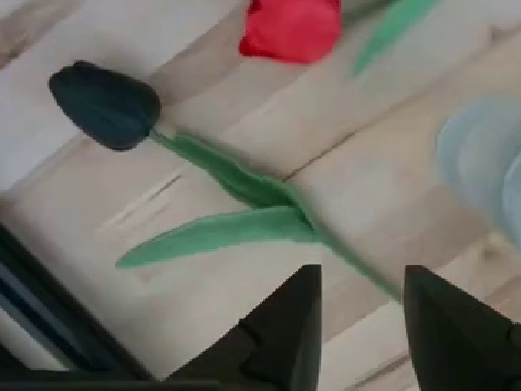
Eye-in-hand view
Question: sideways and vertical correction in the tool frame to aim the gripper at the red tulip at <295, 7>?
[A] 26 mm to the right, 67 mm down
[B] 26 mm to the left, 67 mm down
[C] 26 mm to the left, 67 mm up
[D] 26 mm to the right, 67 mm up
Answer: [C] 26 mm to the left, 67 mm up

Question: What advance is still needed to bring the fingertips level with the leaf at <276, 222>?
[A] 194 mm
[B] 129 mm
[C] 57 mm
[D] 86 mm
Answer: [B] 129 mm

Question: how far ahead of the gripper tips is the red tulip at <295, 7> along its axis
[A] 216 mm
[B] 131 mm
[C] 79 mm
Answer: [B] 131 mm

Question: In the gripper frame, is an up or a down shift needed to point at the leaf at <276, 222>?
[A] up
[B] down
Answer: [B] down

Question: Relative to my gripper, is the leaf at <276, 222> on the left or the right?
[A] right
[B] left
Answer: [B] left

